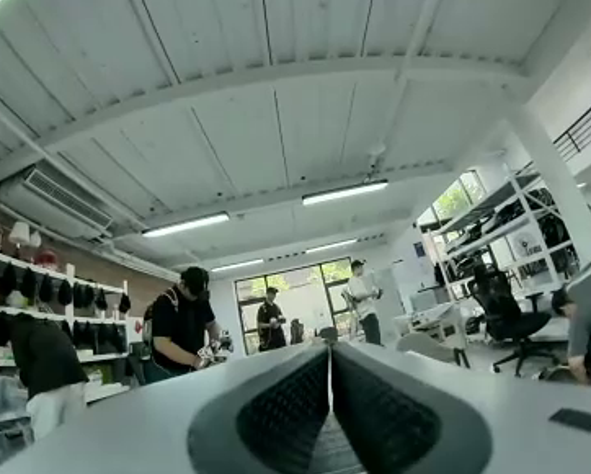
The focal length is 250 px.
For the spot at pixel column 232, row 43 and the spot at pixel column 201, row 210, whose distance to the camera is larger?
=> the spot at pixel column 201, row 210
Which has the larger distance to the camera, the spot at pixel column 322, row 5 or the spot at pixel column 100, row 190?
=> the spot at pixel column 100, row 190
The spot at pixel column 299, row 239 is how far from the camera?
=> 552 centimetres
